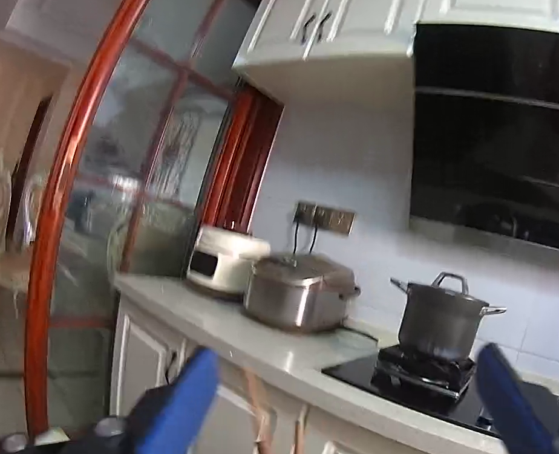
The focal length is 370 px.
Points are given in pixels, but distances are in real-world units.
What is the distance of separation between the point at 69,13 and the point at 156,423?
485.2 cm

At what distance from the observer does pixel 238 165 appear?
5.368 feet

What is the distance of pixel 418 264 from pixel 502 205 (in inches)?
14.18

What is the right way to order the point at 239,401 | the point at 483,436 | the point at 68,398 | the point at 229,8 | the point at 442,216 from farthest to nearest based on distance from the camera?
the point at 229,8
the point at 68,398
the point at 442,216
the point at 239,401
the point at 483,436

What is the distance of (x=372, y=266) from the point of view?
4.114ft

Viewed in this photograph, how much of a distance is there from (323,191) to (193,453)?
102.9 centimetres

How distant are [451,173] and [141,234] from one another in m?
1.126

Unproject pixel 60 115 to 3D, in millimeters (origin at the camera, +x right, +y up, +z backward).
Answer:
(-2901, 1459, -4090)

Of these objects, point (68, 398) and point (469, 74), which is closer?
point (469, 74)

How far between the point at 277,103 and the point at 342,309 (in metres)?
1.000

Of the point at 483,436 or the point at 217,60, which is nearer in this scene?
the point at 483,436

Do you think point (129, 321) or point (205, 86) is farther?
point (205, 86)

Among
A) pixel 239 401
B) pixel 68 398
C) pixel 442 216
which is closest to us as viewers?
pixel 239 401

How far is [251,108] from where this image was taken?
1.631 m

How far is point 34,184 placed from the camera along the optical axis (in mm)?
2710

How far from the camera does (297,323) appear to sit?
997 millimetres

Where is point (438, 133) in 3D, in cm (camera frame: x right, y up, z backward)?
(43.1, 26.9, -94.8)

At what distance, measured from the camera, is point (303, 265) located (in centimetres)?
104.3

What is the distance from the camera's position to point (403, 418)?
1.800 feet

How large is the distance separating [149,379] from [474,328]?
0.903 m

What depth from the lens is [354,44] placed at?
3.399 ft

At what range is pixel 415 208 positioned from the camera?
1.072 meters

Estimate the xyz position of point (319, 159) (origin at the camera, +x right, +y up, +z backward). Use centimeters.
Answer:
(15.5, 27.3, -148.1)
